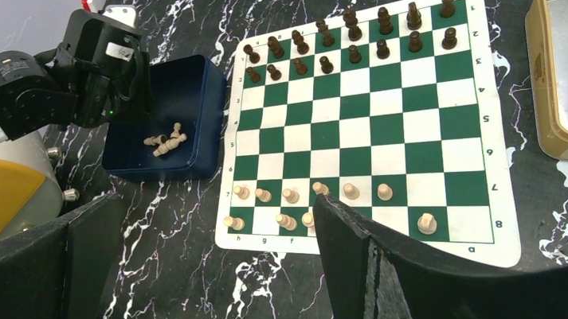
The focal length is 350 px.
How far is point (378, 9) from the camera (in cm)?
46.8
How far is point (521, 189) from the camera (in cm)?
33.3
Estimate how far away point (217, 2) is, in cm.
62.8
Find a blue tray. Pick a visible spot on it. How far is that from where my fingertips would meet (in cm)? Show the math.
Where the fingertips would meet: at (215, 201), depth ~ 14.9 cm
Blue tray: at (187, 78), depth ~ 59.0 cm
Forward = object depth - fingertip depth = 59.0 - 14.9 = 44.1 cm
Right of the fingertips ~ -7.2 cm
Down from the fingertips ~ -15.9 cm
Distance = sqrt(forward**2 + right**2 + down**2) = sqrt(44.1**2 + (-7.2)**2 + (-15.9)**2) = 47.4 cm
